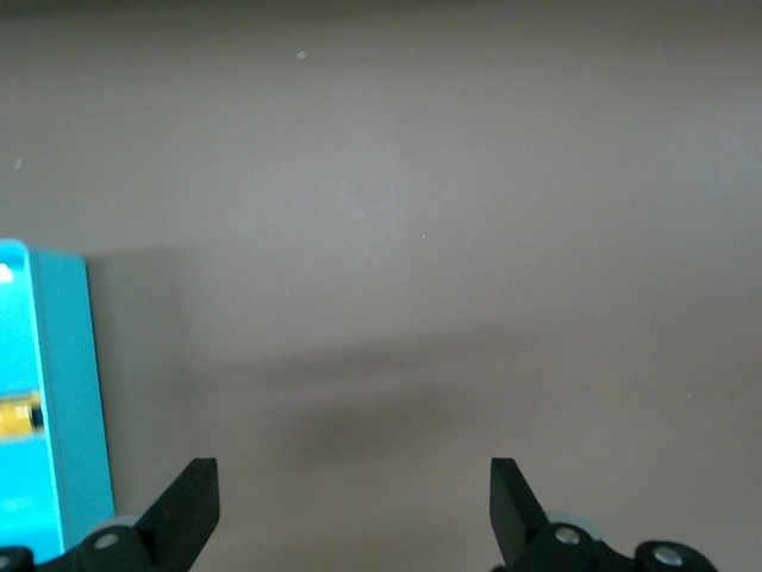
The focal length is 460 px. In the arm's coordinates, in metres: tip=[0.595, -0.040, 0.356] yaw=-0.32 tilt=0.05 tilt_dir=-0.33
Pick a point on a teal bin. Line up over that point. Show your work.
Teal bin: at (56, 495)
Going straight down, the gripper lands at: (360, 318)
Offset right in the picture ≈ -0.278 m
Offset up in the picture ≈ -0.138 m
Picture right, in the arm's axes = (cos(yaw), sin(yaw)) = (cos(-0.32), sin(-0.32)) = (0.949, -0.315)
Picture up, in the arm's axes = (-sin(yaw), cos(yaw)) = (0.315, 0.949)
Move = offset right × picture right + offset up × picture up = -0.278 × (0.949, -0.315) + (-0.138) × (0.315, 0.949) = (-0.307, -0.043) m
Goal = tip + move = (0.595, -0.040) + (-0.307, -0.043) = (0.288, -0.083) m
Distance to move = √((-0.307)² + (-0.043)²) = 0.310 m
Lined up before moving (within 0.02 m)? 0.310 ≥ 0.02, so no
